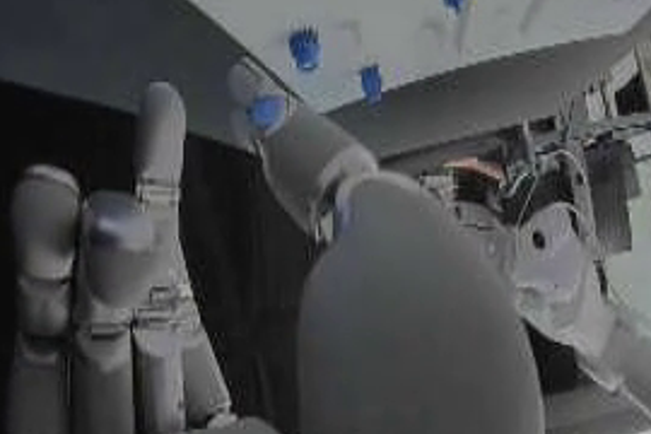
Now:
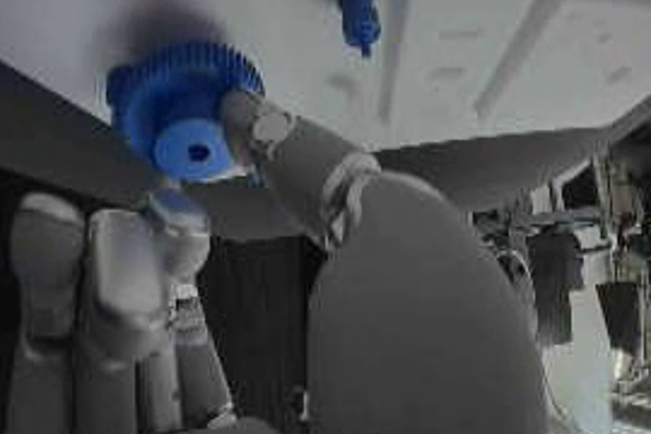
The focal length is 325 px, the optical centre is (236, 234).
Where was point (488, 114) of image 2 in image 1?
[528, 33]
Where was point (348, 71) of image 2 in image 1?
[438, 19]
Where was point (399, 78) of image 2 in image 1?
[469, 19]
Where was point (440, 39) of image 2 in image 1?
out of view
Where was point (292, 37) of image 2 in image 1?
[408, 2]
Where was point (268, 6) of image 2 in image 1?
out of view
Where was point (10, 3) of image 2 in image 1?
out of view
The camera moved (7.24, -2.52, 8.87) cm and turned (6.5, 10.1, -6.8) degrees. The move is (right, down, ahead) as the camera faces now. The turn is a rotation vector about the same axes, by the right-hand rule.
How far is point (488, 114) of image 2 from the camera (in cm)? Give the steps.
Match in image 1: (528, 33)
Lens distortion: too large to triangulate
Depth by eye ≈ 17.7 cm
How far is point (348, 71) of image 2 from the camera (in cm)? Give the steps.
Match in image 1: (438, 19)
Lens distortion: too large to triangulate
Depth by eye ≈ 15.0 cm
